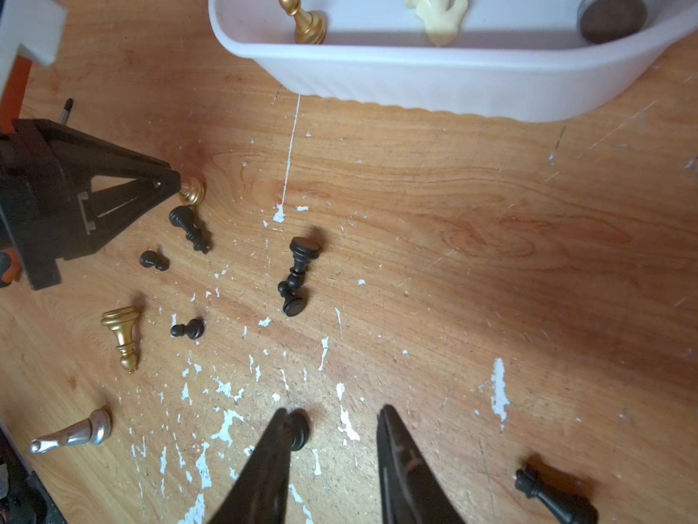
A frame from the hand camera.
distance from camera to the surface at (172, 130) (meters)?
0.285 m.
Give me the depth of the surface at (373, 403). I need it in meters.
0.183 m.
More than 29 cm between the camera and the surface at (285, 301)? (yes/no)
No.
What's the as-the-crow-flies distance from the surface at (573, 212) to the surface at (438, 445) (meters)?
0.134 m.
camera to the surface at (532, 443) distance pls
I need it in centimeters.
15.0 cm.
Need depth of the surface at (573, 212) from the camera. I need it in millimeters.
152 mm.
